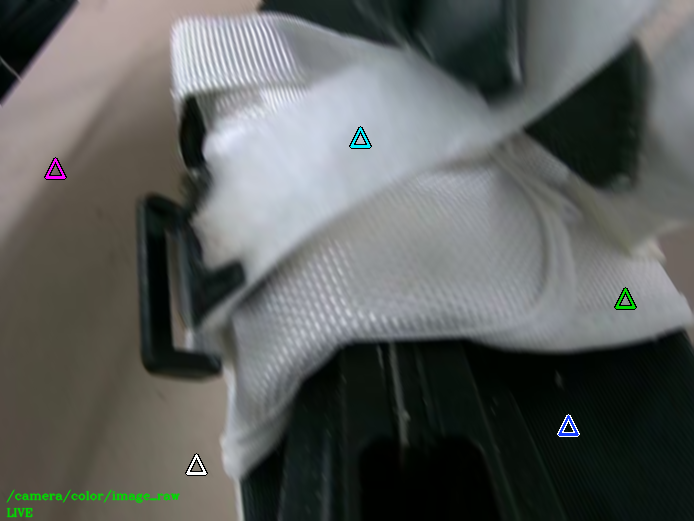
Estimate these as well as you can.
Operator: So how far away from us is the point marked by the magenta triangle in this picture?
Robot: Looks like 17 cm.
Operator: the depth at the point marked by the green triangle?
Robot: The depth is 8 cm.
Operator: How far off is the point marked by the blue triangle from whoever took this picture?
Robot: I'd say 8 cm.
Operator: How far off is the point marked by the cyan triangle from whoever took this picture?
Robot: That's 7 cm.
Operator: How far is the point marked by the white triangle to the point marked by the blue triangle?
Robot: The distance is about 8 cm.
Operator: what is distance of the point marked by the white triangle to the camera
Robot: Estimated at 9 cm.
